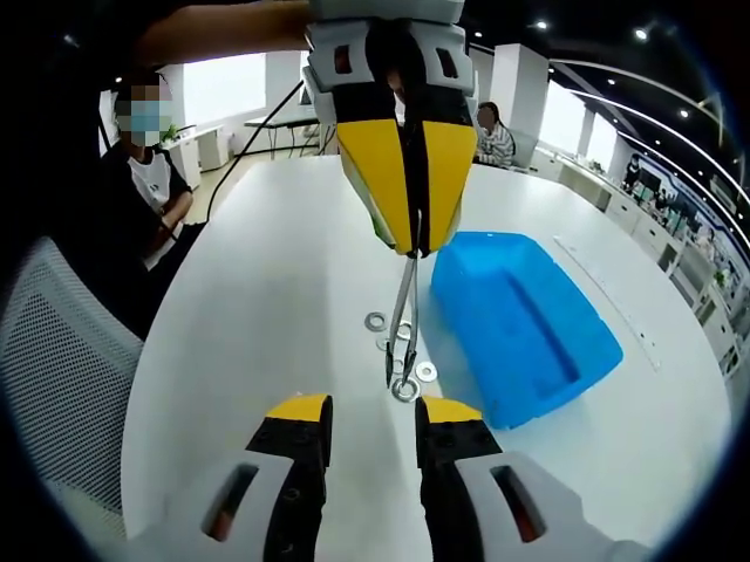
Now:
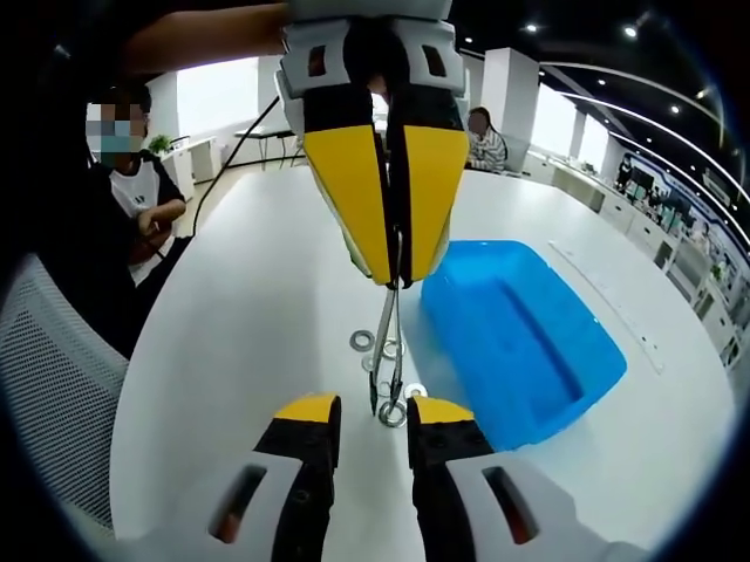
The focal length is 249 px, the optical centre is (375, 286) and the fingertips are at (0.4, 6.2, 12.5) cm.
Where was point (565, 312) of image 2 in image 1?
[566, 303]
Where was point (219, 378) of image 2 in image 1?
[233, 361]
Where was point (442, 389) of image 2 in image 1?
[451, 368]
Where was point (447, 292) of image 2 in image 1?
[455, 279]
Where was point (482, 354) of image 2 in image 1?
[488, 334]
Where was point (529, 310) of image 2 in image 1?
[532, 299]
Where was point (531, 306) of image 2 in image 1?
[534, 296]
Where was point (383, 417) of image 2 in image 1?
[396, 392]
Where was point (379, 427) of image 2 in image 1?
[392, 401]
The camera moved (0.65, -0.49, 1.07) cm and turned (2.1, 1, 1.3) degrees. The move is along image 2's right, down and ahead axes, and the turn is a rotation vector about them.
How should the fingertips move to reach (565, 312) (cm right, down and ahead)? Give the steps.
Match in image 1: (566, 303)
Lens distortion: too large to triangulate
Depth by eye ≈ 17.0 cm
Right of the camera ≈ 16.6 cm
Down from the camera ≈ 2.2 cm
From the fingertips = (right, down, depth) − fingertips = (16.6, 2.2, 17.0) − (0.4, 6.2, 12.5) = (16.2, -4.0, 4.5) cm
Between the fingers? no
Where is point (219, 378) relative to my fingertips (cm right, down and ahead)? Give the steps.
Match in image 1: (233, 361)
Lens distortion: too large to triangulate
Depth by eye ≈ 14.6 cm
Right of the camera ≈ -11.4 cm
Down from the camera ≈ 6.7 cm
From the fingertips = (right, down, depth) − fingertips = (-11.4, 6.7, 14.6) − (0.4, 6.2, 12.5) = (-11.8, 0.5, 2.1) cm
Between the fingers? no
